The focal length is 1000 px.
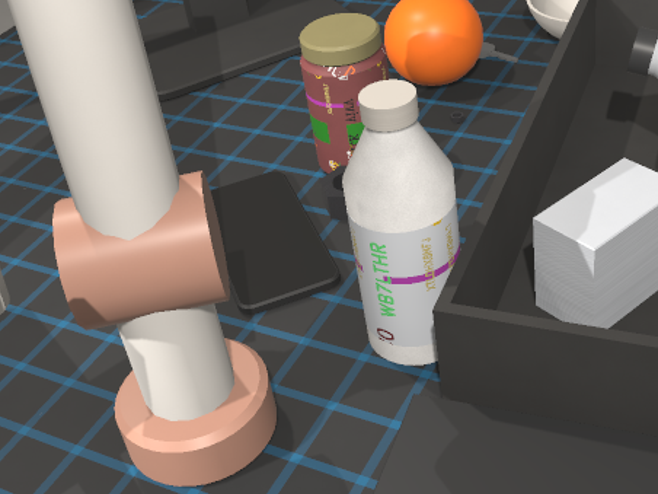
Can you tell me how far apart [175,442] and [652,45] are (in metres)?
0.38

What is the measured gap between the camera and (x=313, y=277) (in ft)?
2.12

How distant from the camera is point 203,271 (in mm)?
463

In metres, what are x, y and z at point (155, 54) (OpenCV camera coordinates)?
(-0.164, -0.181, 0.937)

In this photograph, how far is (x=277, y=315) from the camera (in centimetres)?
63.6

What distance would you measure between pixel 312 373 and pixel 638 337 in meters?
0.20

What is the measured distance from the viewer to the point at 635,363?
0.47 m

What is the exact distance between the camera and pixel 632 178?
1.889 ft

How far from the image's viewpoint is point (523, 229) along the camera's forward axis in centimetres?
64.6

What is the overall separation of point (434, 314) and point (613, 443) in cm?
10.8

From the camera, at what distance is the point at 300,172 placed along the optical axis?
761 millimetres

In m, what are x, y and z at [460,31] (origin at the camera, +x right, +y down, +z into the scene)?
(0.105, -0.172, 0.786)

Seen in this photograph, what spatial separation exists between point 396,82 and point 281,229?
205mm

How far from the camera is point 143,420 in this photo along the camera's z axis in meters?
0.53

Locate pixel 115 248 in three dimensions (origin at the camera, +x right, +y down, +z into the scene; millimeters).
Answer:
(-97, 1, 458)

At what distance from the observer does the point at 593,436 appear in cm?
49.6
